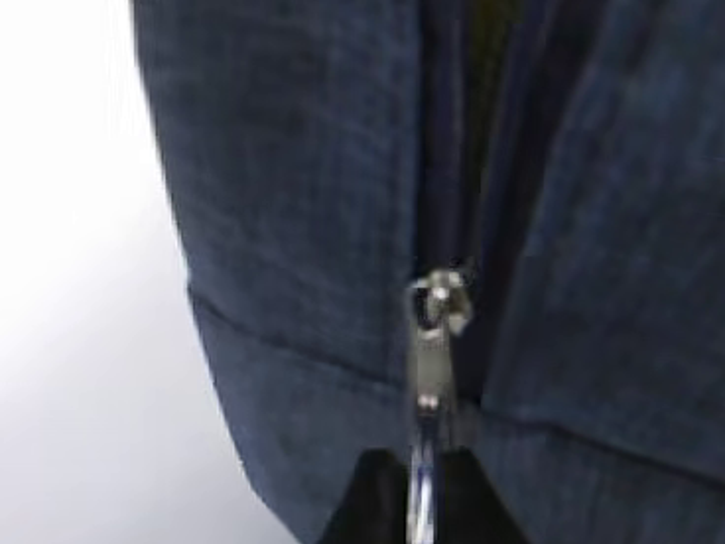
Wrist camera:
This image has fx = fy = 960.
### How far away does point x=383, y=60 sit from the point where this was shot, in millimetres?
96 millimetres.

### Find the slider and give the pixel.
x=436, y=341

